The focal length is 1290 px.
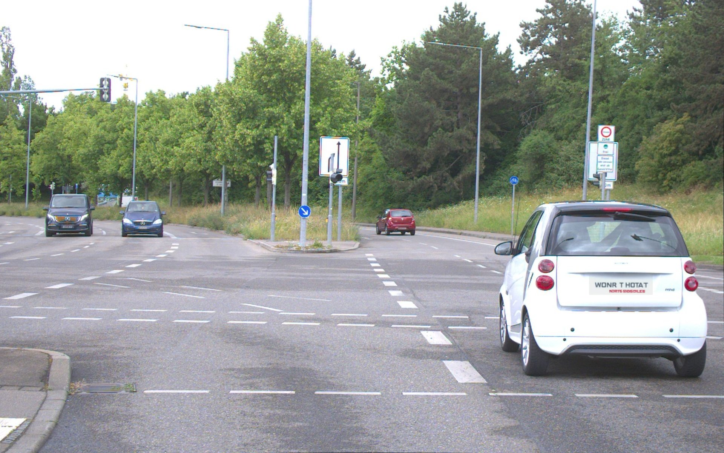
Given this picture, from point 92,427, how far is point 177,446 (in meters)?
0.84

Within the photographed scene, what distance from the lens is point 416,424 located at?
29.5ft

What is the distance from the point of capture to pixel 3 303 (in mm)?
18863

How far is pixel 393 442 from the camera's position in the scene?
325 inches

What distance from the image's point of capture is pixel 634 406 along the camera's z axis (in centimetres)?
993

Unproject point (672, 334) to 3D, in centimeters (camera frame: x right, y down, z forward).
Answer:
(259, 93, 1070)

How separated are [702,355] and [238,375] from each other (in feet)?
12.9

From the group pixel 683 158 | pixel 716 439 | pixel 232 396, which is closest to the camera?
pixel 716 439

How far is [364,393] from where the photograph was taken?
34.3 ft

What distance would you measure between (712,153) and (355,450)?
2652 inches

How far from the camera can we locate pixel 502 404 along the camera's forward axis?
32.3ft

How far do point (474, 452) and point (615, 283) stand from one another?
315 centimetres

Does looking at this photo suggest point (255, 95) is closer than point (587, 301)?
No

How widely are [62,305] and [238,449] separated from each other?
11.5m

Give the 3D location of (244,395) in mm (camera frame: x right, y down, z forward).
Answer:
(-904, 1361, 10197)

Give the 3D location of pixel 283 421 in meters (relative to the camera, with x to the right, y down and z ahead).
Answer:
(-0.53, 1.38, 9.01)

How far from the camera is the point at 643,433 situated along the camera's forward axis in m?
8.75

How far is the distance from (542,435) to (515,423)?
51cm

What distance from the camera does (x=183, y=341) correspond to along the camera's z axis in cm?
1390

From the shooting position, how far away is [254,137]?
2387 inches

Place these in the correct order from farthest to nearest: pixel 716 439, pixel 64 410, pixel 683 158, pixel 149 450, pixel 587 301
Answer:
1. pixel 683 158
2. pixel 587 301
3. pixel 64 410
4. pixel 716 439
5. pixel 149 450

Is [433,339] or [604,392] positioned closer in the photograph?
[604,392]

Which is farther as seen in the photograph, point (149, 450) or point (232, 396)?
point (232, 396)
